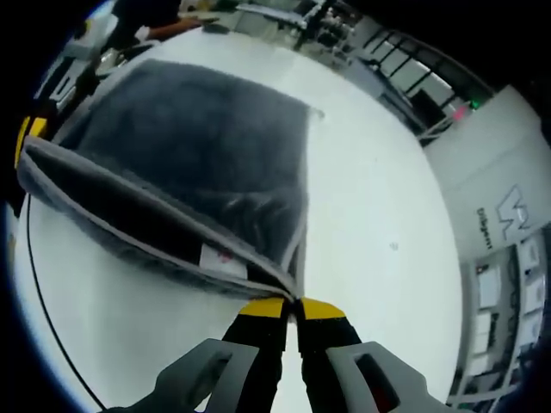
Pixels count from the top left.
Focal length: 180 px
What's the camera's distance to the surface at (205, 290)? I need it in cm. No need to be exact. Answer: Maybe 13 centimeters.
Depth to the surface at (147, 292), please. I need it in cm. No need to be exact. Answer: I'd say 10 centimeters.
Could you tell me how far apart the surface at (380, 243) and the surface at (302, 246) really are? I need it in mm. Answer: About 140 millimeters.
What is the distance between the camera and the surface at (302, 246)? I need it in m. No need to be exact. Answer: About 0.18 meters.
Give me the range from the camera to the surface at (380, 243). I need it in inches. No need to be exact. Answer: Looks like 10 inches.
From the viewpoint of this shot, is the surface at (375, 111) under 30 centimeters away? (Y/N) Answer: N.
